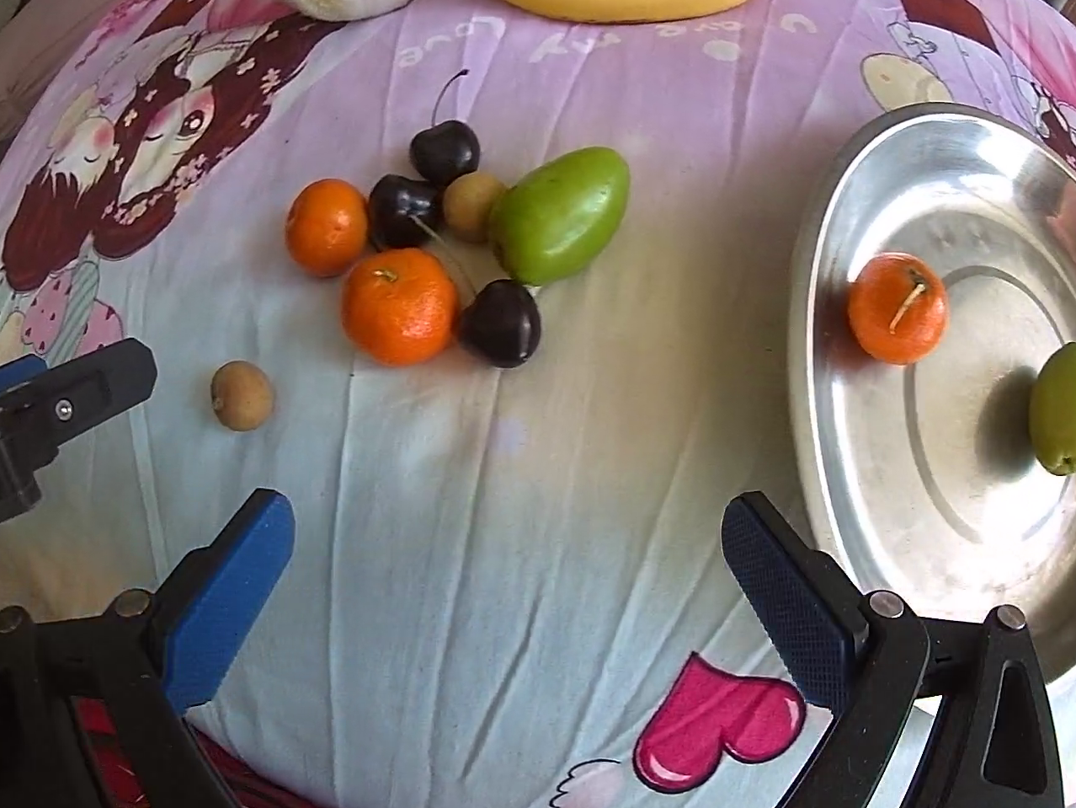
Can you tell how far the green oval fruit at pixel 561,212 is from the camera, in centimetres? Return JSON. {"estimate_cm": 16.1}
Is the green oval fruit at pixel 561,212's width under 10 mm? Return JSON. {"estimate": false}
